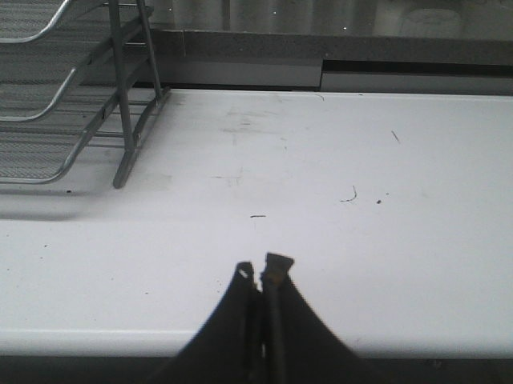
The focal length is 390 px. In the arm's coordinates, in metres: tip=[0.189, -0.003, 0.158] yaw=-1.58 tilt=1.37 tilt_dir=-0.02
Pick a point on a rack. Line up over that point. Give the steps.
Rack: pixel (61, 99)
Where the gripper would land: below the picture
Error right in the picture ≈ -0.165 m
Error up in the picture ≈ 0.240 m
Picture right, in the arm's axes = (cos(yaw), sin(yaw)) = (cos(-1.58), sin(-1.58)) = (-0.009, -1.000)
Picture up, in the arm's axes = (-sin(yaw), cos(yaw)) = (1.000, -0.009)
Move = error right × picture right + error up × picture up = -0.165 × (-0.009, -1.000) + 0.240 × (1.000, -0.009) = (0.241, 0.163) m
Target = tip + move = (0.189, -0.003) + (0.241, 0.163) = (0.430, 0.160) m
Distance to move = √(0.241² + 0.163²) = 0.291 m
Lined up to begin with (within 0.02 m)? 0.291 ≥ 0.02, so no
